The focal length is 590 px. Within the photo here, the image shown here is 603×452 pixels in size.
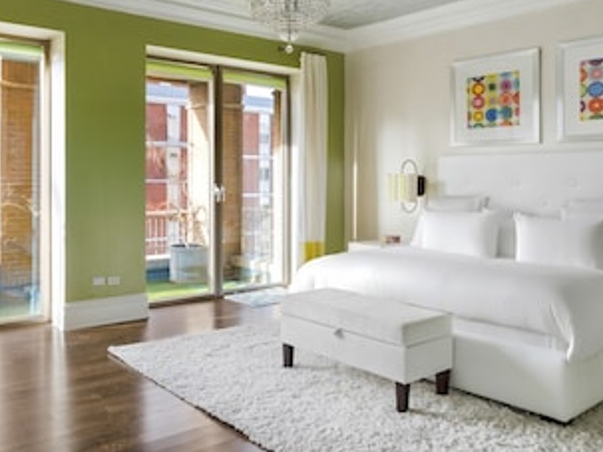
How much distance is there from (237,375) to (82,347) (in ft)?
4.21

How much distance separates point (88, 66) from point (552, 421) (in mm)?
3959

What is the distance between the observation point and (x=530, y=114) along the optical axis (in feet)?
17.3

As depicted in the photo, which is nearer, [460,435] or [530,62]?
[460,435]

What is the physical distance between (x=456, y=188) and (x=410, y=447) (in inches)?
129

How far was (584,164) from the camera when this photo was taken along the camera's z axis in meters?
4.93

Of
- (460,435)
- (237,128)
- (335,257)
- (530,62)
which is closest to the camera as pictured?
(460,435)

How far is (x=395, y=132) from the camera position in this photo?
20.5ft

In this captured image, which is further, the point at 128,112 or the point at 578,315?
the point at 128,112

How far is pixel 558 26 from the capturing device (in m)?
5.09

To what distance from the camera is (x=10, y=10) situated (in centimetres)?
411

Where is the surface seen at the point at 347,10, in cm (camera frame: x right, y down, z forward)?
(41, -207, 569)

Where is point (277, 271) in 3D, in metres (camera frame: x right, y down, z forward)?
(-0.30, 0.50, 6.68)

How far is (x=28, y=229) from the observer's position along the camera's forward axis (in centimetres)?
473

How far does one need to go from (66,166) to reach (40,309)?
1.28 meters

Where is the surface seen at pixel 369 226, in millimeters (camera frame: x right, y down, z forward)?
(680, -16, 6559)

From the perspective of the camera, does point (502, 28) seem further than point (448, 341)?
Yes

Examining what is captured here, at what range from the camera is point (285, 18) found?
3.25 meters

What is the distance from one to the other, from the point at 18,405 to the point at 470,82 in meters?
4.59

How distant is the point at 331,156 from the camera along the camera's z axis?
6.53m

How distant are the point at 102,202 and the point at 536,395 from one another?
3362mm

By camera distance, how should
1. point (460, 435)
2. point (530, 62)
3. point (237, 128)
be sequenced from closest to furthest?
point (460, 435), point (530, 62), point (237, 128)

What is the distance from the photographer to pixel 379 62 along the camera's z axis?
6348 mm
